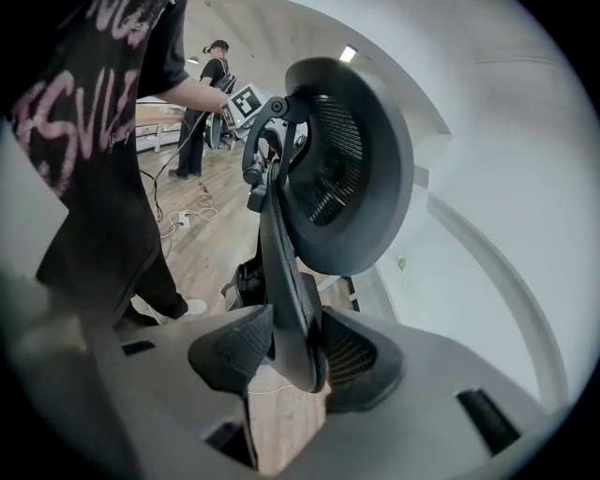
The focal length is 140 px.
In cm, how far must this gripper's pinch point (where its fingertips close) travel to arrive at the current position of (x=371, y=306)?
156.3

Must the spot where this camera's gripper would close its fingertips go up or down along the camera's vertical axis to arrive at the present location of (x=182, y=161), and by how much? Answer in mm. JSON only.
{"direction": "up", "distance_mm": 1105}

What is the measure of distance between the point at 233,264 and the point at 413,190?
2.041m

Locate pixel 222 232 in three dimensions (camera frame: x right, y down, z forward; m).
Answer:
(-0.793, -0.066, 1.345)

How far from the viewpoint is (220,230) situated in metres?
1.349

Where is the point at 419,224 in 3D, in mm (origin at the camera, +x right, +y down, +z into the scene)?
(1333, -157, 1311)

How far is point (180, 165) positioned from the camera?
1.476 metres

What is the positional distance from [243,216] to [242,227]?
21.1 cm

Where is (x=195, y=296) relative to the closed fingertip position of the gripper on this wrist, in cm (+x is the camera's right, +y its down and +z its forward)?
(-73.5, 36.0, 72.4)

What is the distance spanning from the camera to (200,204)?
1.408 meters

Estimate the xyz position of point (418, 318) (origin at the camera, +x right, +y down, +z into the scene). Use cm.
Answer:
(81.6, 55.1, 73.3)

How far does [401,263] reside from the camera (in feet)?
4.085

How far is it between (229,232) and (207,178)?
1.145 meters

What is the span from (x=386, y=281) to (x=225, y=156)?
3583 mm

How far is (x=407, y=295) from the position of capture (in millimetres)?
845

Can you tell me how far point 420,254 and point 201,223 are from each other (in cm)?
224.4

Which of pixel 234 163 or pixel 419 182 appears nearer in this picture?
pixel 419 182

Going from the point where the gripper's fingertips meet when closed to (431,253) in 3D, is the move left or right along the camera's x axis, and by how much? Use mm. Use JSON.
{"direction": "right", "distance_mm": 1276}

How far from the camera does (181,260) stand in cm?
92.8

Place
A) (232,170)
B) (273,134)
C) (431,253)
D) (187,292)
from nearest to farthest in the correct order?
(273,134)
(187,292)
(431,253)
(232,170)

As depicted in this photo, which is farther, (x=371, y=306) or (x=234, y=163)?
(x=234, y=163)

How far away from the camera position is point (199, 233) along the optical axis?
3.845 feet

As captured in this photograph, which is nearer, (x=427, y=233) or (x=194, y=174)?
(x=427, y=233)

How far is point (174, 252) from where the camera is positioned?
0.928 metres

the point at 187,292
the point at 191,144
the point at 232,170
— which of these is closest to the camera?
the point at 187,292

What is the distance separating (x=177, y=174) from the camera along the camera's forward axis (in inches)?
58.46

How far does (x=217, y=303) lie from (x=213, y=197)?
133.2 cm
